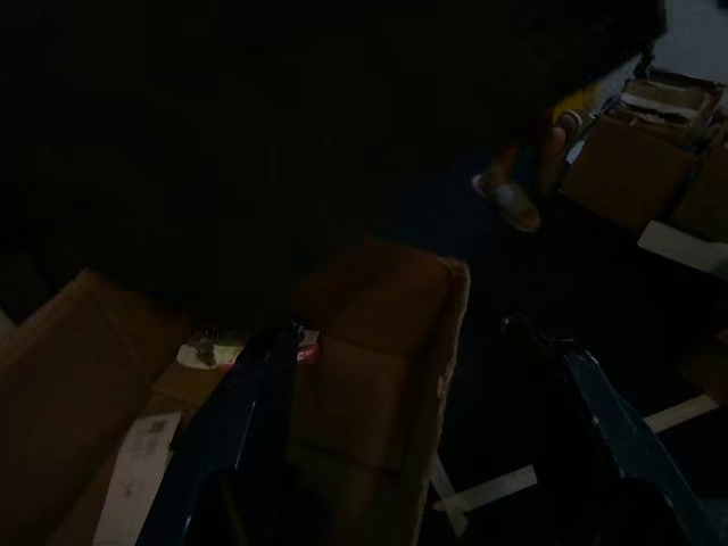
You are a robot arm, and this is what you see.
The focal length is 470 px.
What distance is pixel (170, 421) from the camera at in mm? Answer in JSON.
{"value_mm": 441}
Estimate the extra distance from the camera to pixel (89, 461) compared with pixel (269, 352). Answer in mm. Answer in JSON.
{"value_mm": 327}
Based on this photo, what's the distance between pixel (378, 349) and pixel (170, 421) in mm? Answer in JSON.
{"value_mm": 222}
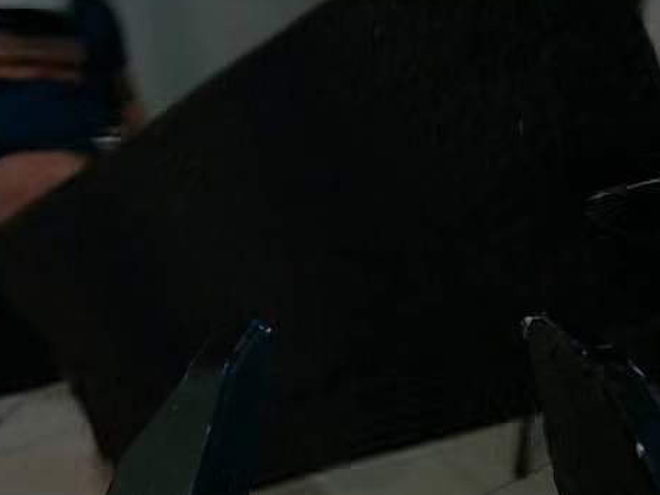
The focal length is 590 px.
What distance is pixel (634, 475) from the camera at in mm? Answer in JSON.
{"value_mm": 69}
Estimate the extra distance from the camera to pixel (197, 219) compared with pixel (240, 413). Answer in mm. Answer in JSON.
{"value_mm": 157}
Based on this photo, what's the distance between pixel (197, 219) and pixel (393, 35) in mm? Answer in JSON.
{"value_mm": 108}
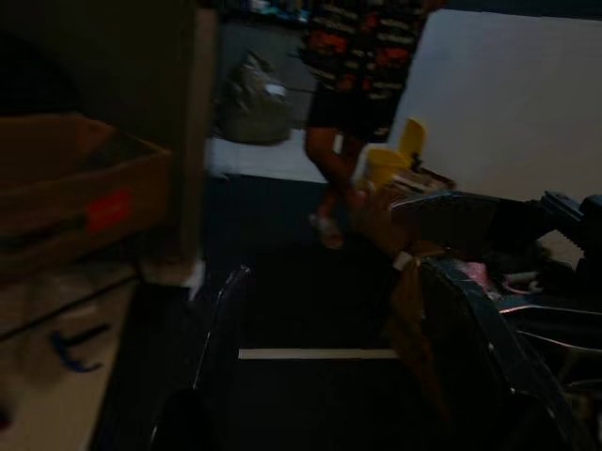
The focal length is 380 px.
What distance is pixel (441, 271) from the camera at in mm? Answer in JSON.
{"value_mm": 97}
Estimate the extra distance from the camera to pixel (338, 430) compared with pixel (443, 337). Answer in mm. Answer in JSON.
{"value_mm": 821}
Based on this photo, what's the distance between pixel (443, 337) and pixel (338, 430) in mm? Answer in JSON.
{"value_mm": 947}
